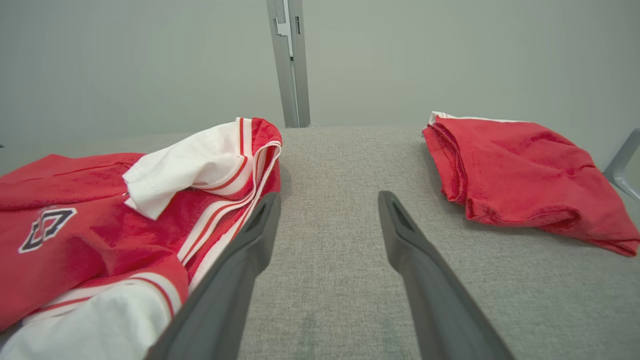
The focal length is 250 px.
Q: How long would a straight line from the metal post @ [289, 60] to the folded garment @ [520, 170] be (millimeters)? Format: JSON
A: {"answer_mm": 547}
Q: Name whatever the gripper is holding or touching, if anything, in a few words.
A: Nothing; it is open and empty.
Q: Give me the range from the camera to the spot at pixel [429, 140]. Give it in millimeters. Format: JSON
A: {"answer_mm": 277}
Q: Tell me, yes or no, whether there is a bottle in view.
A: No, there is no bottle.
Q: Please tell me whether the metal post @ [289, 60] or the folded garment @ [520, 170] is farther from the camera. Format: JSON
A: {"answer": "metal post"}
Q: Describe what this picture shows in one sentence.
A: An open gripper is over a grey surface with a crumpled red and white striped garment on the left and a folded red cloth item on the right, in front of a pale panel wall.
Q: If I'm looking through this camera, how far away is the spot at pixel [91, 71] (millimeters)? Format: JSON
A: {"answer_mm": 634}
